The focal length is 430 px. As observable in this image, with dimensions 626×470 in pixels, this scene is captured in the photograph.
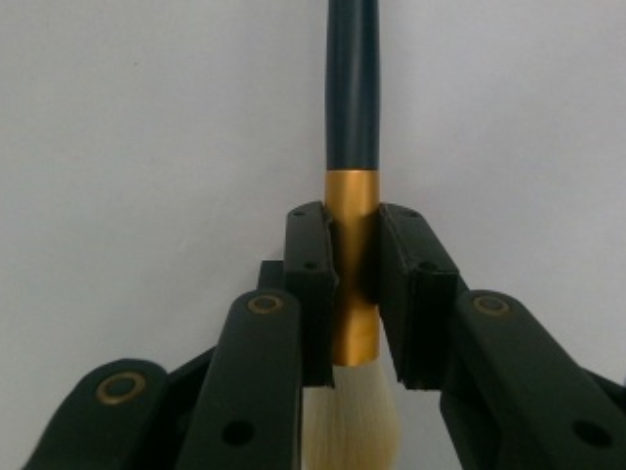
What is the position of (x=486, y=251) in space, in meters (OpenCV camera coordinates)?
(0.056, 0.005, 0.137)

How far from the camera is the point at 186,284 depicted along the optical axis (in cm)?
13.1

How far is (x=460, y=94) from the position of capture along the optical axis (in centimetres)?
13.1

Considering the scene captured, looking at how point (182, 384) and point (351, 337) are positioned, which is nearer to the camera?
point (182, 384)

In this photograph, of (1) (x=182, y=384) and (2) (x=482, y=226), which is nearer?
(1) (x=182, y=384)

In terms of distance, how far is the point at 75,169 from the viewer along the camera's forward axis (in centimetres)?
12.5

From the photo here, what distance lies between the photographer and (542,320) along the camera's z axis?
14.1cm

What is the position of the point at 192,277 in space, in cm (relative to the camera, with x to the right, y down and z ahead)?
(-3.7, 1.3, 13.0)

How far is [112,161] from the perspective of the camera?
4.93 inches

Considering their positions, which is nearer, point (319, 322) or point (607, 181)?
point (319, 322)

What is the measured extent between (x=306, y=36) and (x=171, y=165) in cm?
5.6

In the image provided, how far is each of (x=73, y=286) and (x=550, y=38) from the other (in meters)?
0.165

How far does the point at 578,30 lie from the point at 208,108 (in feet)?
0.382

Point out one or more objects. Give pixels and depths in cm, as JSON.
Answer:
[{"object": "bristles", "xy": [349, 416], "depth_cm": 9.2}]

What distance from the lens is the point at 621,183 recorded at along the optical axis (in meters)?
0.138

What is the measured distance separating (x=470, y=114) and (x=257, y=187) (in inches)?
2.74

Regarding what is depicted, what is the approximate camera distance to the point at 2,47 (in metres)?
0.120

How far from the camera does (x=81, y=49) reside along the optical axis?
12.1cm
